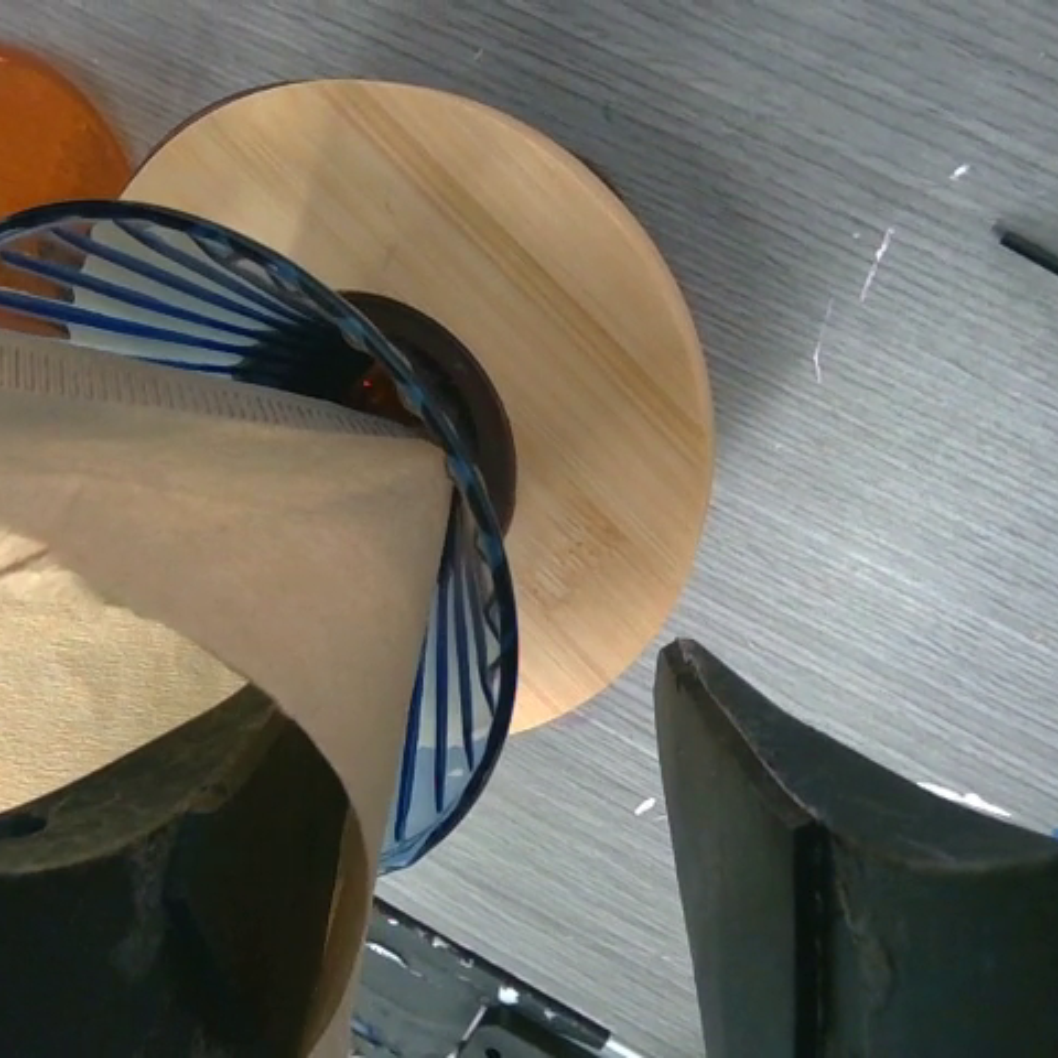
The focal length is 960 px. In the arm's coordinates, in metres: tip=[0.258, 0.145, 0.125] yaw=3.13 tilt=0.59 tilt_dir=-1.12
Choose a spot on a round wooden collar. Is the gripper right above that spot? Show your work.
Round wooden collar: pixel (415, 197)
Where the gripper would land: (504, 656)
Gap right in the picture: about -0.020 m
Gap up in the picture: about 0.068 m
Picture right, in the arm's axes = (cos(yaw), sin(yaw)) = (cos(3.13), sin(3.13)) = (-1.000, 0.012)
Picture up, in the arm's axes = (-sin(yaw), cos(yaw)) = (-0.012, -1.000)
Move = gap right * picture right + gap up * picture up = -0.020 * (-1.000, 0.012) + 0.068 * (-0.012, -1.000) = (0.019, -0.068) m
Target = tip + move = (0.258, 0.145) + (0.019, -0.068) = (0.277, 0.077) m
Distance to move = sqrt(0.019^2 + (-0.068)^2) = 0.071 m
Lined up (within 0.02 m)? 0.071 >= 0.02, so no
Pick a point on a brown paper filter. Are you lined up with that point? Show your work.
Brown paper filter: pixel (38, 494)
Where the gripper would land: (504, 656)
Gap right in the picture: about -0.030 m
Gap up in the picture: about 0.041 m
Picture right, in the arm's axes = (cos(yaw), sin(yaw)) = (cos(3.13), sin(3.13)) = (-1.000, 0.012)
Picture up, in the arm's axes = (-sin(yaw), cos(yaw)) = (-0.012, -1.000)
Move = gap right * picture right + gap up * picture up = -0.030 * (-1.000, 0.012) + 0.041 * (-0.012, -1.000) = (0.030, -0.041) m
Target = tip + move = (0.258, 0.145) + (0.030, -0.041) = (0.288, 0.104) m
Distance to move = sqrt(0.030^2 + (-0.041)^2) = 0.051 m
Lined up (within 0.02 m)? 0.051 >= 0.02, so no
